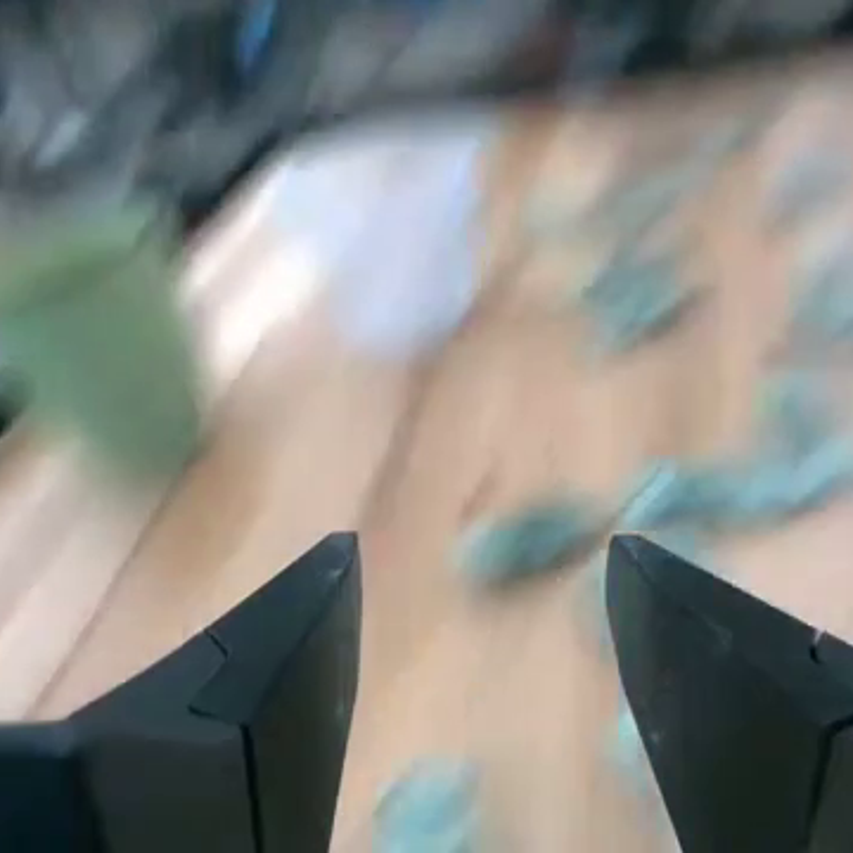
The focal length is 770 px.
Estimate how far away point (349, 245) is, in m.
0.417
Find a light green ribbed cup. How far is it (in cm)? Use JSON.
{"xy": [69, 299], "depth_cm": 29.1}
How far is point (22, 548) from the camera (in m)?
0.299
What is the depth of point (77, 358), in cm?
30.1
